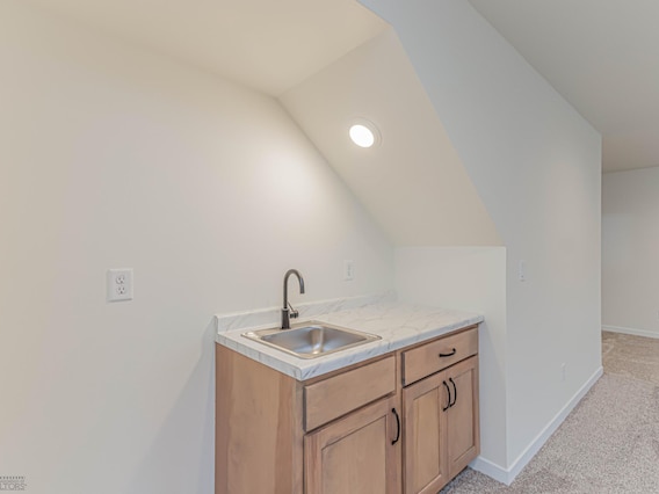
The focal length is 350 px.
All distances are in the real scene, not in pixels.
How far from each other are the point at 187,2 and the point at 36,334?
1.21 m

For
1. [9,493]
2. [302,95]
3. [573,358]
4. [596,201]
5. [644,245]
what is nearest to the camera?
[9,493]

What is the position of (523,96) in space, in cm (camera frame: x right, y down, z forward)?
(120, -93, 220)

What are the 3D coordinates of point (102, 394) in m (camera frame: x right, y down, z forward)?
(-0.83, 0.54, 1.29)

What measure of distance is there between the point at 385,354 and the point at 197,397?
831 mm

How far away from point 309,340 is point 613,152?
14.4ft

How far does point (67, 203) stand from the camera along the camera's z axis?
4.04 ft

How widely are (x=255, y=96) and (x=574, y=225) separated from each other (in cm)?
267

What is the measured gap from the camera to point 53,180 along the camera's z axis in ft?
3.96

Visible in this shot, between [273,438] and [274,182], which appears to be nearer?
[273,438]

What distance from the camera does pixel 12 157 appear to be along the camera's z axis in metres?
1.13

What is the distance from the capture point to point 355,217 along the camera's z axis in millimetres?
2219

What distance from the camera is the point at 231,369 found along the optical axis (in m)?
1.47

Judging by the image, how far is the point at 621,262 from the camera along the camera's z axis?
5062 mm

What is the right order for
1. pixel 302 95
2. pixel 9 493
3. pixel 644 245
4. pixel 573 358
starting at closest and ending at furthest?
pixel 9 493, pixel 302 95, pixel 573 358, pixel 644 245

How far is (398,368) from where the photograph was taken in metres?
1.51

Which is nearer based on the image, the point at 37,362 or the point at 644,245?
the point at 37,362

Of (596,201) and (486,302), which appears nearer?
(486,302)

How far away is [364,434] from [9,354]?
123 centimetres

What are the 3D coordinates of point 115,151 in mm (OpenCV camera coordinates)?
(-811, -363, 1336)

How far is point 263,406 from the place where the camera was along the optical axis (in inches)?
51.0

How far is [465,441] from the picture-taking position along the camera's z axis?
6.23 ft

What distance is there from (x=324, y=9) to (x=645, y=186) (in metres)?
5.62
